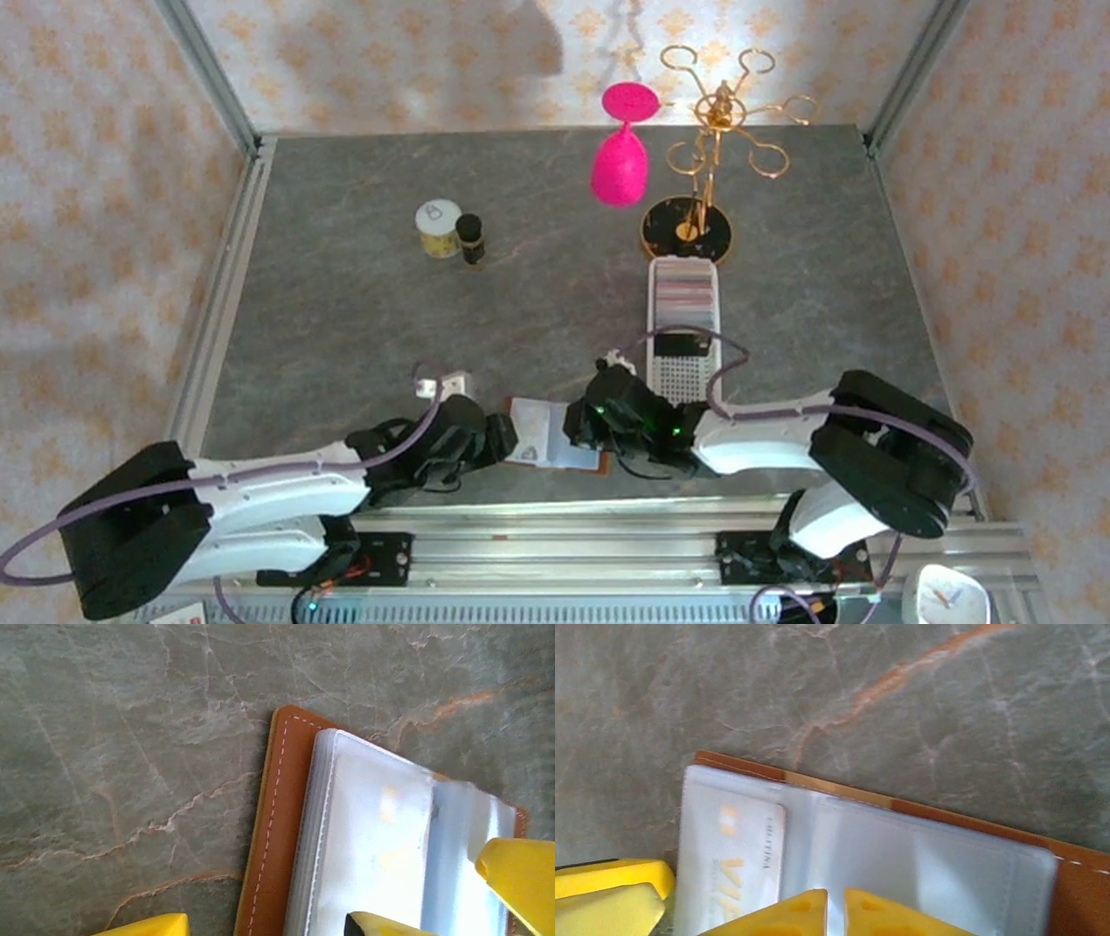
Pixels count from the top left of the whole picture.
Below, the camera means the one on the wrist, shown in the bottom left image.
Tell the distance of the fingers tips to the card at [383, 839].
I estimate 5.0 cm.

